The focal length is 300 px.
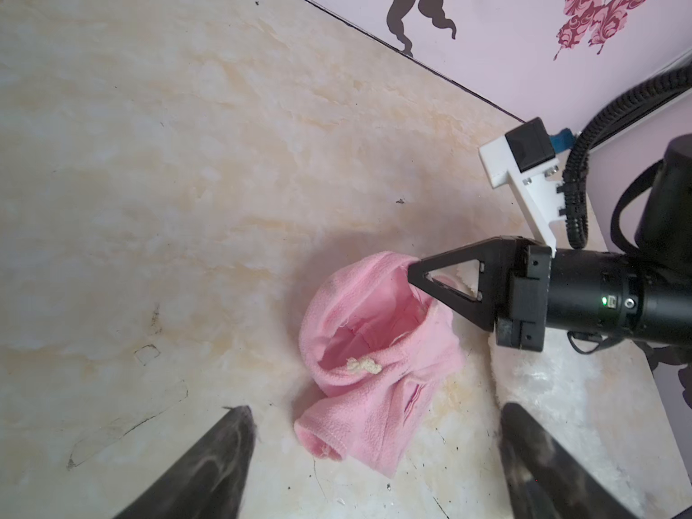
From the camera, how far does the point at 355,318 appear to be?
0.286 metres

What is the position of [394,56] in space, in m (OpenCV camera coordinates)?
(0.086, -0.328, 0.511)

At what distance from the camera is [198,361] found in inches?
9.94

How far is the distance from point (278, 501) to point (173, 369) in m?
0.124

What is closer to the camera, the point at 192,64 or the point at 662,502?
the point at 192,64

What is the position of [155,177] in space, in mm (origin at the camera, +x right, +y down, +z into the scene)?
(-168, -68, 285)

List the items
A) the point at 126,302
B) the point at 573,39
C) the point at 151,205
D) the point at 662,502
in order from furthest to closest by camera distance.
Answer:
the point at 573,39 → the point at 662,502 → the point at 151,205 → the point at 126,302

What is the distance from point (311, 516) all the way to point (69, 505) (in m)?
0.154

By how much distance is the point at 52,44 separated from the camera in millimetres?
288

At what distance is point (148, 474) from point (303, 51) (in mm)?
456

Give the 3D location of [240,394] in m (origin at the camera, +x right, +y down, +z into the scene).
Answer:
(-0.083, 0.101, 0.256)

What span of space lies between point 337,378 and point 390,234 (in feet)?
0.614

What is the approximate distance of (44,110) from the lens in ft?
0.879

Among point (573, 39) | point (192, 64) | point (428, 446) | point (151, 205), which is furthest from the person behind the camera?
point (573, 39)

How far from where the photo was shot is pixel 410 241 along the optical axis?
0.384 m

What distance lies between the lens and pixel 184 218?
284 mm

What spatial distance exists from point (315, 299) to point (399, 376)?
9.2cm

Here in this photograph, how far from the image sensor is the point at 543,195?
208 mm

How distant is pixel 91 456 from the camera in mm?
213

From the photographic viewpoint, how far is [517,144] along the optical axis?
0.203 meters

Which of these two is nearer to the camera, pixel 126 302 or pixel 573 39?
pixel 126 302

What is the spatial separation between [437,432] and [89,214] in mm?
363
